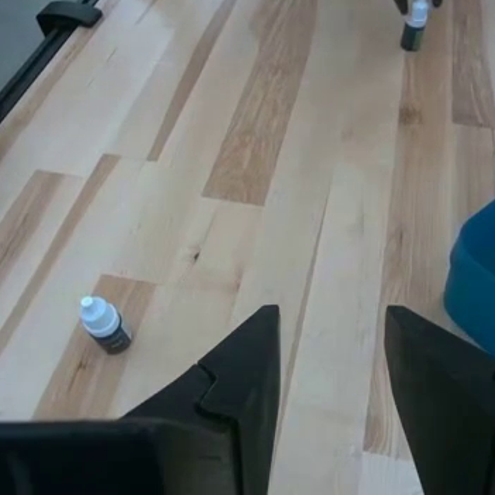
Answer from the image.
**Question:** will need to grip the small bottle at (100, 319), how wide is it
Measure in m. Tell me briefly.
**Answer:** About 0.017 metres, judging by the image.

